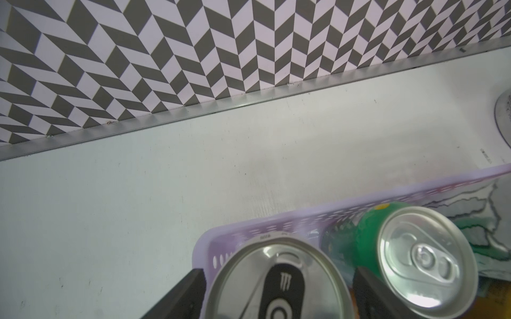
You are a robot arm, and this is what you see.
Prompt: Could a small leftward step, from the camera's view, help line the gripper up with the green can seen at <400, 239>?
Response: no

Prompt: If only the left half of the picture were kept, would the green can seen at <400, 239> be cropped out?
Response: yes

